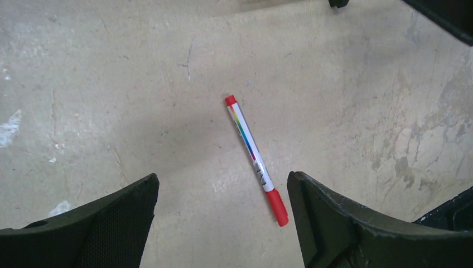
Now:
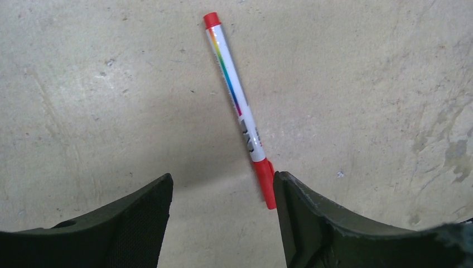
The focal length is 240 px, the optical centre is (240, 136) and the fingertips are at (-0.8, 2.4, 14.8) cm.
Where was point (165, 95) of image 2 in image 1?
[201, 152]
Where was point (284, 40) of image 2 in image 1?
[276, 105]
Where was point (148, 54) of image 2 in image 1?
[189, 126]
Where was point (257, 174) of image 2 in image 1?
[269, 201]
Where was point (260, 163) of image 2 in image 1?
[270, 192]
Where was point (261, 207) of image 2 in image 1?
[274, 226]
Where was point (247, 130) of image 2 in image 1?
[260, 170]
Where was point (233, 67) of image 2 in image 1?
[247, 127]
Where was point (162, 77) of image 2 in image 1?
[199, 140]
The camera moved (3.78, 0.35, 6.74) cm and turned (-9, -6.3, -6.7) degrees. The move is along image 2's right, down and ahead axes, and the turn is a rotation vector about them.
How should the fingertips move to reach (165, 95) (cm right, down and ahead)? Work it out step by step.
Match in image 1: (201, 152)
Lens distortion: small
With the camera's turn undone = (201, 152) rotated by (9, 6.3, 6.7) degrees = (228, 111)
Parallax in x = 228 - 165 = 63 px
Pixels from centre = 228 - 240 = -12 px
Depth = (focal length * move right - pixels from centre * move ahead) / parallax = (240 * 3.78 - (-12) * 6.74) / 63 = (907.2 - (-80.88)) / 63 = 988.08 / 63 = 15.7 cm
Right of the camera = (x - centre x) * depth / focal length = (165 - 240) * 15.7 / 240 = -4.9 cm
Down from the camera = (y - centre y) * depth / focal length = (95 - 136) * 15.7 / 240 = -2.7 cm
From the fingertips = (right, down, depth) - fingertips = (-4.9, -2.7, 15.7) - (-0.8, 2.4, 14.8) = (-4.1, -5.1, 0.9) cm
Between the fingers? no
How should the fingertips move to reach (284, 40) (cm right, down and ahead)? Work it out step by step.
Match in image 1: (276, 105)
Lens distortion: small
With the camera's turn undone = (276, 105) rotated by (9, 6.3, 6.7) degrees = (311, 71)
Parallax in y = 71 - 40 = 31 px
Pixels from centre = 71 - 136 = -65 px
Depth = (focal length * move down - pixels from centre * move ahead) / parallax = (240 * 0.35 - (-65) * 6.74) / 31 = (84 - (-438.1)) / 31 = 522.1 / 31 = 16.8 cm
Right of the camera = (x - centre x) * depth / focal length = (284 - 240) * 16.8 / 240 = 3.1 cm
Down from the camera = (y - centre y) * depth / focal length = (40 - 136) * 16.8 / 240 = -6.7 cm
From the fingertips = (right, down, depth) - fingertips = (3.1, -6.7, 16.8) - (-0.8, 2.4, 14.8) = (3.9, -9.1, 2.0) cm
Between the fingers? no
